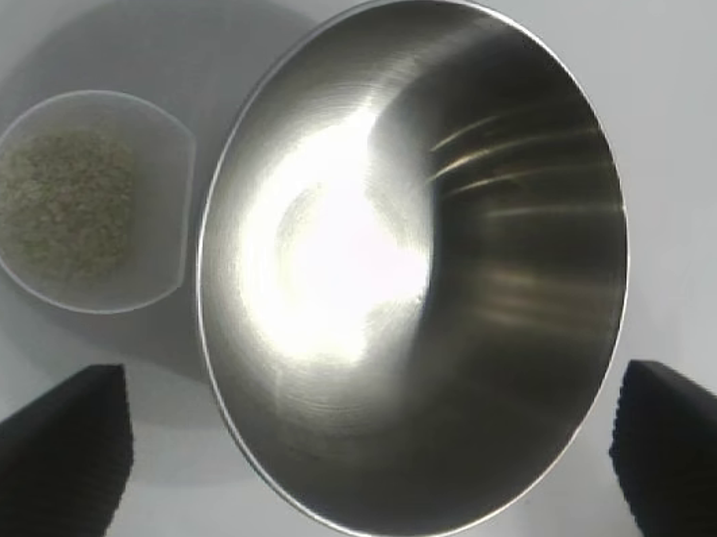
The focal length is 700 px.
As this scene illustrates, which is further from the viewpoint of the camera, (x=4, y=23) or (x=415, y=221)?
(x=415, y=221)

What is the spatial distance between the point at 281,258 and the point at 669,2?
306mm

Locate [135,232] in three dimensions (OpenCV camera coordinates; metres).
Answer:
(-0.096, -0.015, 0.305)

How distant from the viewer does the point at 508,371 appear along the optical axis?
34.5 cm

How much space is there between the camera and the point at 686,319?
48.6 cm

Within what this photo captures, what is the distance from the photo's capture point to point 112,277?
30.0 centimetres

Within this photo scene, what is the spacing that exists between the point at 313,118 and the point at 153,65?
74 millimetres

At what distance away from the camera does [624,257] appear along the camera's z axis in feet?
1.036

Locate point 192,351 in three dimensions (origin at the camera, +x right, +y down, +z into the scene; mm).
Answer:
(-77, 39, 330)

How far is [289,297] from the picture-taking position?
34.3 centimetres

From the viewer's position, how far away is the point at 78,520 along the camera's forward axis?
107 millimetres

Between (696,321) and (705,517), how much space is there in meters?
0.440

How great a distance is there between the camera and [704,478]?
9.5 centimetres

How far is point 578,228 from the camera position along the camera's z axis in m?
0.329

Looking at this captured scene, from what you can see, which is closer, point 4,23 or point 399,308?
point 4,23

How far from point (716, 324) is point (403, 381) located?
0.907ft

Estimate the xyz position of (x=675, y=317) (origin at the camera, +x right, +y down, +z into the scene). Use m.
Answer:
(0.220, 0.034, 0.480)

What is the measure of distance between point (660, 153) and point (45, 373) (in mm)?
382

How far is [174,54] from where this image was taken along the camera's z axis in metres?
0.316
